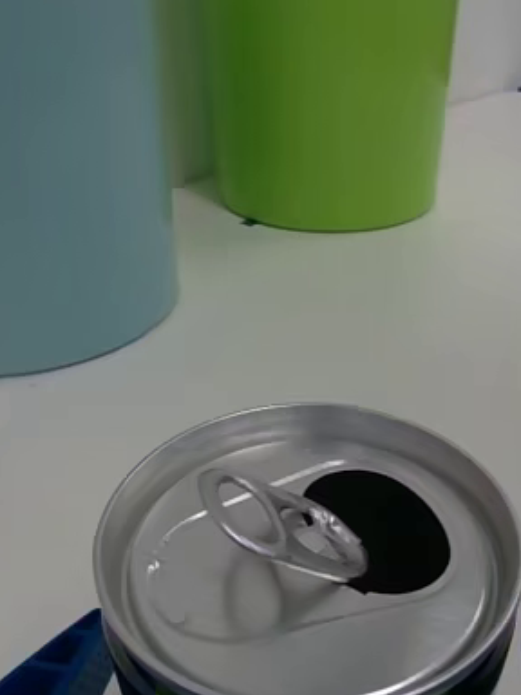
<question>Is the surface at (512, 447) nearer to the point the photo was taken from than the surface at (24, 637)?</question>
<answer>No</answer>
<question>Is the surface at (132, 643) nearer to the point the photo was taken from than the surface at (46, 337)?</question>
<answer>Yes</answer>
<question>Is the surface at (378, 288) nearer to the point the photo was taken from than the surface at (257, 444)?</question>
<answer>No</answer>
